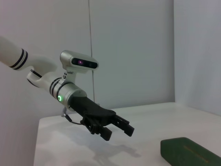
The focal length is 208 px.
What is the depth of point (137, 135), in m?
0.592
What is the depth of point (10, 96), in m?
0.749
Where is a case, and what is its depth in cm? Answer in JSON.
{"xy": [190, 153], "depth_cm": 38.7}
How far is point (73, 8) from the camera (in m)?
0.777
